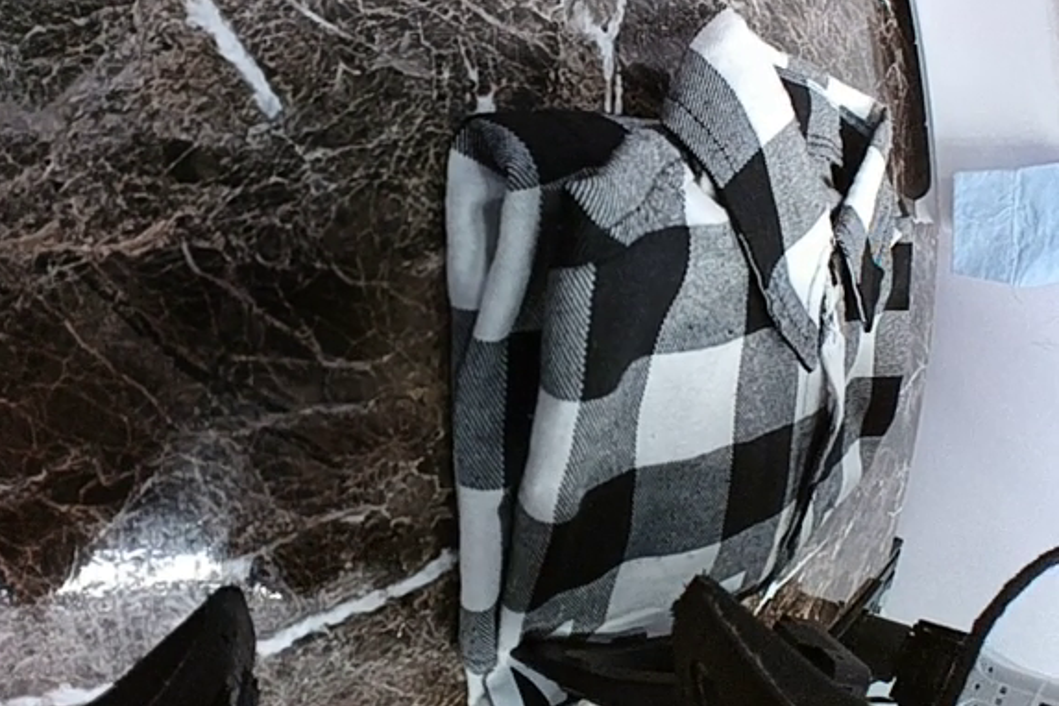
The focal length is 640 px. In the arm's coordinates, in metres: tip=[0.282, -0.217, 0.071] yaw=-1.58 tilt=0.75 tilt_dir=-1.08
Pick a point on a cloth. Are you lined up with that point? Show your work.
Cloth: pixel (679, 289)
Spot straight below the gripper: (304, 503)
Offset right in the image ≈ 0.084 m
Offset up in the image ≈ 0.046 m
Image right, in the arm's axes = (cos(yaw), sin(yaw)) = (cos(-1.58), sin(-1.58)) = (-0.009, -1.000)
Image up, in the arm's axes = (-sin(yaw), cos(yaw)) = (1.000, -0.009)
Move = offset right × image right + offset up × image up = 0.084 × (-0.009, -1.000) + 0.046 × (1.000, -0.009) = (0.045, -0.084) m
New position = tip + move = (0.282, -0.217) + (0.045, -0.084) = (0.327, -0.301) m
Length of the move = √(0.045² + (-0.084)²) = 0.095 m
Lined up (within 0.02 m)? 0.095 ≥ 0.02, so no
